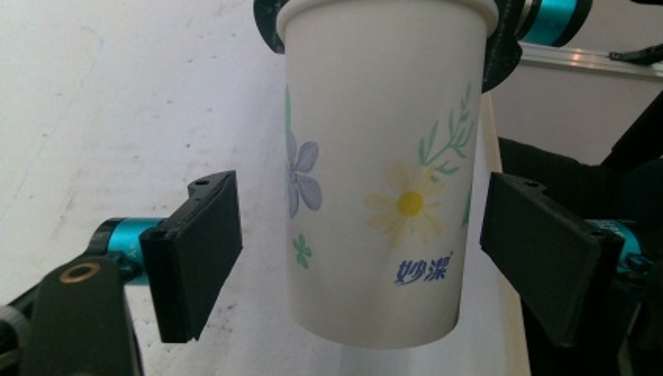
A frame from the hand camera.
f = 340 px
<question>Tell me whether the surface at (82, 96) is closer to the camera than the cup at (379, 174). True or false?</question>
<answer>False.</answer>
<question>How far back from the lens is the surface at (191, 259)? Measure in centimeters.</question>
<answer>7.5 centimeters.</answer>
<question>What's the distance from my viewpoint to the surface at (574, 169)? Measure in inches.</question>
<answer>13.4 inches.</answer>
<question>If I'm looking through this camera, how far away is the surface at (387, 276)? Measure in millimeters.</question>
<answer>95 millimeters.</answer>
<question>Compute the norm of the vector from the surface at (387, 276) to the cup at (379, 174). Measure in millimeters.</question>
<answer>35 millimeters.</answer>
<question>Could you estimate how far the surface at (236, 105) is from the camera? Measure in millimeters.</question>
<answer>246 millimeters.</answer>
